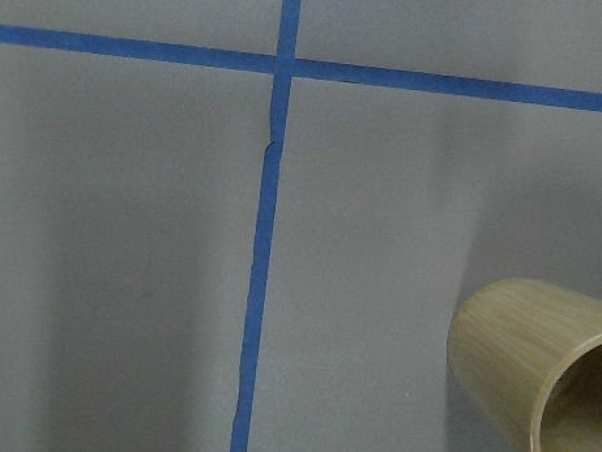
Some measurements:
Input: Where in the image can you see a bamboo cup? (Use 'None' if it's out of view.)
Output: (590, 426)
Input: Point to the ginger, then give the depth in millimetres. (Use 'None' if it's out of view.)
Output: None
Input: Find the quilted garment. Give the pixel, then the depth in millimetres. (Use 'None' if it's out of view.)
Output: None
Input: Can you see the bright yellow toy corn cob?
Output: no
